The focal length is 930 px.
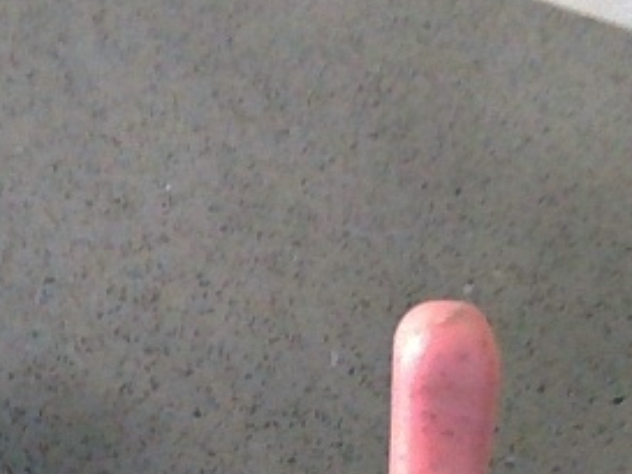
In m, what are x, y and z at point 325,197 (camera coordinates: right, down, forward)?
(0.004, -0.016, 0.377)

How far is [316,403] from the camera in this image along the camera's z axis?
12.73 inches

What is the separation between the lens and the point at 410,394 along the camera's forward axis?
71 mm

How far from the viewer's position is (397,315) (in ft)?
1.121

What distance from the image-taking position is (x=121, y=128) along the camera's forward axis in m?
0.409

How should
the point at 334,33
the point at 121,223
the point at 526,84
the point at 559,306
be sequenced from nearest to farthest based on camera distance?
the point at 559,306 → the point at 121,223 → the point at 526,84 → the point at 334,33

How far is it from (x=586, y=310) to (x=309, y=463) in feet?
0.382

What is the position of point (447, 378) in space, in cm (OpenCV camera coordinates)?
(1.0, 1.1, 7.0)

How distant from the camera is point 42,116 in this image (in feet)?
1.367

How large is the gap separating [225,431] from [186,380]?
26 mm

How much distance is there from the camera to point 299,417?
32.1cm

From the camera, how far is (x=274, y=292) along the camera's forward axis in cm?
35.2

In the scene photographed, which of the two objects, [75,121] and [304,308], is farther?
[75,121]

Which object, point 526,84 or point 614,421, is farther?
point 526,84

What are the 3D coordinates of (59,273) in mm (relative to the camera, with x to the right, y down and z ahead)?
(-102, 15, 365)

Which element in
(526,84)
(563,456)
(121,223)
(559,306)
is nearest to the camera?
(563,456)

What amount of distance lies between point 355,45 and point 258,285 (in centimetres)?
13.4

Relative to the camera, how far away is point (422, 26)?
1.412ft

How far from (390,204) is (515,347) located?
0.080 m

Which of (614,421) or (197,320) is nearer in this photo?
(614,421)

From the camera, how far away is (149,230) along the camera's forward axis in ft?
1.227

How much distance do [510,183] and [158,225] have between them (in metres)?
0.143

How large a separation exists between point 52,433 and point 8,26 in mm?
223
